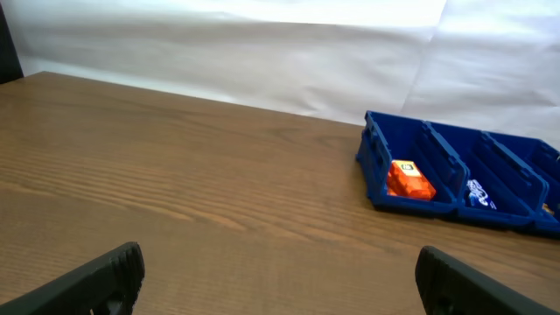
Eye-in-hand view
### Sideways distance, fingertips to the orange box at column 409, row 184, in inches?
6.3 to the right

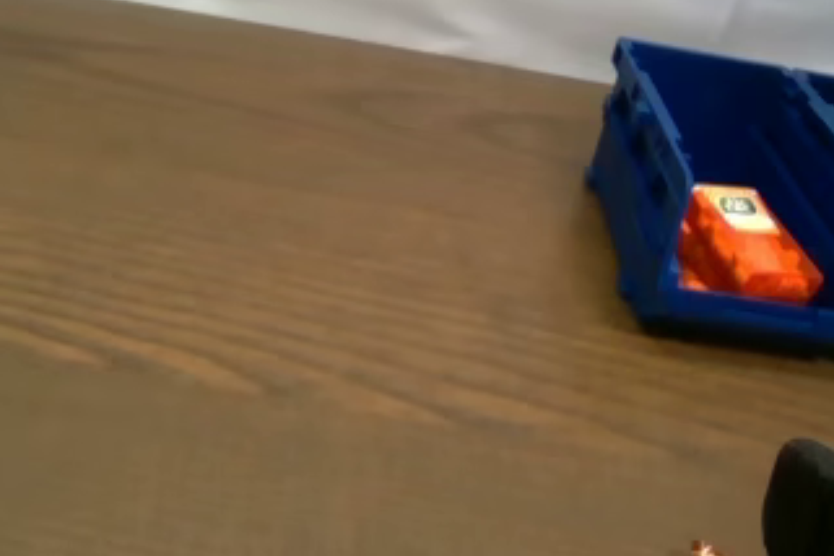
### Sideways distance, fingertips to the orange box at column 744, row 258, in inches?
6.3 to the right

